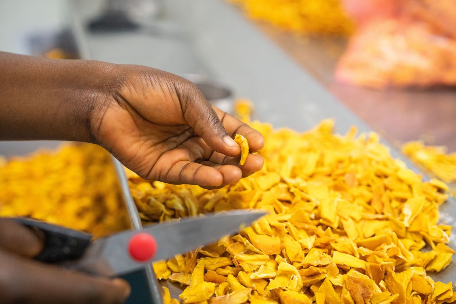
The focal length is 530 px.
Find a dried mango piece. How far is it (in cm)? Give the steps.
Position in the image: (286, 278)
Opposite edges: (269, 281), (300, 276)
Size in the image = √((300 − 269)² + (281 − 276)²) = 31 px
Actual size ≈ 2.8 cm
Distance = focal length × actual size ÷ size in the image = 530 × 2.8 ÷ 31 = 47.9 cm
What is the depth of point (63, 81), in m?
0.536
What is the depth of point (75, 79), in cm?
53.4
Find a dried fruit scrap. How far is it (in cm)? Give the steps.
Position in the image: (243, 147)
Opposite edges: (239, 134), (245, 163)
Size in the image = √((245 − 239)² + (163 − 134)²) = 30 px
Actual size ≈ 2.7 cm
Distance = focal length × actual size ÷ size in the image = 530 × 2.7 ÷ 30 = 47.7 cm
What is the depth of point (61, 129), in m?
0.544
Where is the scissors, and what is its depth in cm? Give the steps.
Position in the image: (134, 243)
Opposite edges: (36, 257), (266, 214)
Size in the image = √((266 − 36)² + (257 − 214)²) = 234 px
Actual size ≈ 18.0 cm
Distance = focal length × actual size ÷ size in the image = 530 × 18.0 ÷ 234 = 40.8 cm
